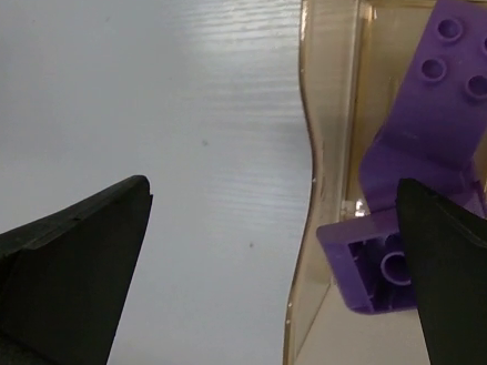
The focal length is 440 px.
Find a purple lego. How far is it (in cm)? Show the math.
Pixel: (363, 245)
Opposite edges: (355, 218), (376, 313)
Size in pixels = sqrt((376 - 355)^2 + (313 - 218)^2) = 97 px
Actual size: about 3.5 cm
Depth = focal length * actual size / size in pixels = 440 * 3.5 / 97 = 15.9 cm
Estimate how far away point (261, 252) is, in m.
0.241
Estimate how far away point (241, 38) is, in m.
0.212
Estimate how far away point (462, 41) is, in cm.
14.9
